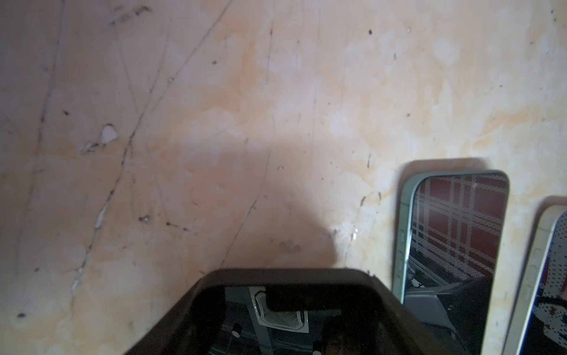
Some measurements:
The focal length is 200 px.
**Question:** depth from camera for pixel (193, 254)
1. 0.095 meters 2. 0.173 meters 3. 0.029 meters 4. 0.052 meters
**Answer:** 1

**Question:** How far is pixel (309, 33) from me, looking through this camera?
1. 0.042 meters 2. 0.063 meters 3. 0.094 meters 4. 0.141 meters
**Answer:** 3

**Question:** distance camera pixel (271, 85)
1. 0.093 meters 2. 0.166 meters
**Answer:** 1

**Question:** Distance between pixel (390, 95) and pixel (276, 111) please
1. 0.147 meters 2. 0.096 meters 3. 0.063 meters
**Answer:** 3

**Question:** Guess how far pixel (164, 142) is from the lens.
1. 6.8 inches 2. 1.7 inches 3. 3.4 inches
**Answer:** 3

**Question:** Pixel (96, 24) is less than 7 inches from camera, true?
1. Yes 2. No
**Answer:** 1

